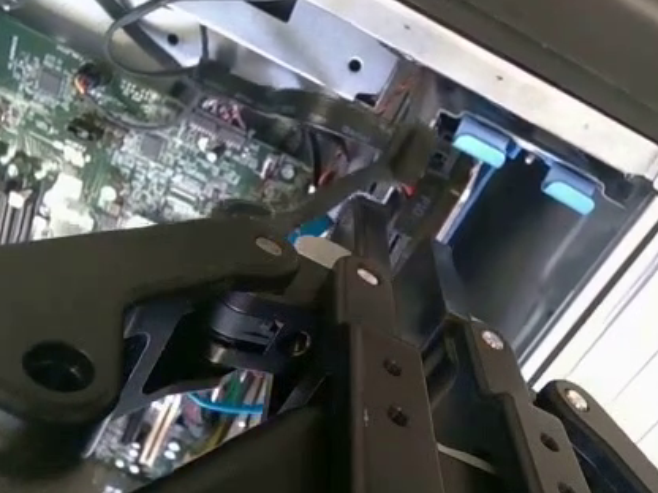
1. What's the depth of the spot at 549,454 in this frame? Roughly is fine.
9 centimetres
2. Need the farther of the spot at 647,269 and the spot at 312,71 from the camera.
the spot at 647,269
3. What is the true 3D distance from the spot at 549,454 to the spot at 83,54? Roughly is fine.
32 centimetres
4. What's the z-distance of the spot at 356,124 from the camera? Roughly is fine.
15 centimetres
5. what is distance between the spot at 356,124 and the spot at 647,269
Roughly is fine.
28 centimetres
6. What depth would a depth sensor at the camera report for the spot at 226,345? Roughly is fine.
11 centimetres
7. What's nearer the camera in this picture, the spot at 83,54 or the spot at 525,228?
the spot at 525,228
